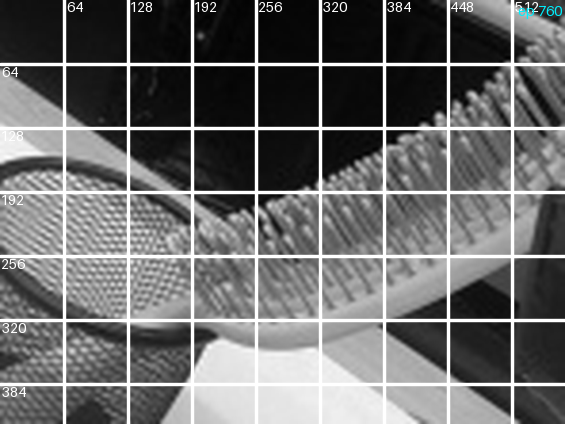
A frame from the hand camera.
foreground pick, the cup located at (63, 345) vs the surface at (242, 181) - the cup located at (63, 345)
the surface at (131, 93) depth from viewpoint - 1.78m
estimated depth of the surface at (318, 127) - 1.73m
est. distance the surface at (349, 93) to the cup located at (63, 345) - 1.52m
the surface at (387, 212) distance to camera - 0.21m
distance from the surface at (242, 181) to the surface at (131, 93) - 0.34m
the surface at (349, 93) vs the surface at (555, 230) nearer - the surface at (555, 230)
